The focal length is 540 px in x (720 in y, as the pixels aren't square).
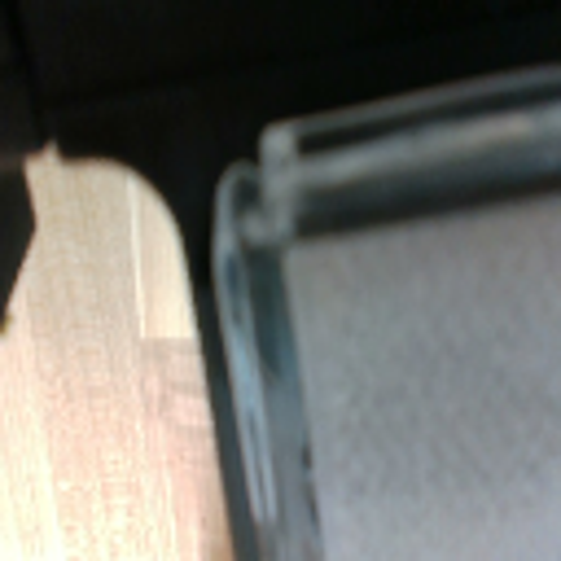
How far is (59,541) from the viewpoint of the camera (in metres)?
0.212

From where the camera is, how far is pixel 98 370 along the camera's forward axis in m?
0.187

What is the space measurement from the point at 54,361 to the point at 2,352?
0.057ft

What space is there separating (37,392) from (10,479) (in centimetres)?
3.3

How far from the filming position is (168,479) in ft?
0.663

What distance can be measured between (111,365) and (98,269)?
0.027m

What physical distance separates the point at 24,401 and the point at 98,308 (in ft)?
0.132

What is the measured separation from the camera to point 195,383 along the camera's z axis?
0.189 metres

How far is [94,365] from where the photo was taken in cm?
18.6

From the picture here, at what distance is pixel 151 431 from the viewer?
19.5 cm

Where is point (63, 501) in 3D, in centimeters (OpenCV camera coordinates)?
(-8.2, 6.3, 20.5)

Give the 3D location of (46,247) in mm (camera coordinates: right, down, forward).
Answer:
(-74, -7, 172)

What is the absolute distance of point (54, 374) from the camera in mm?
187

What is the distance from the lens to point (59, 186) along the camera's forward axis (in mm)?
165

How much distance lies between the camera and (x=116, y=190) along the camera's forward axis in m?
0.165

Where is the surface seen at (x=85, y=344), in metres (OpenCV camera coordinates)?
(-0.066, 0.016, 0.183)

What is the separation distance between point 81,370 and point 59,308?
18 mm
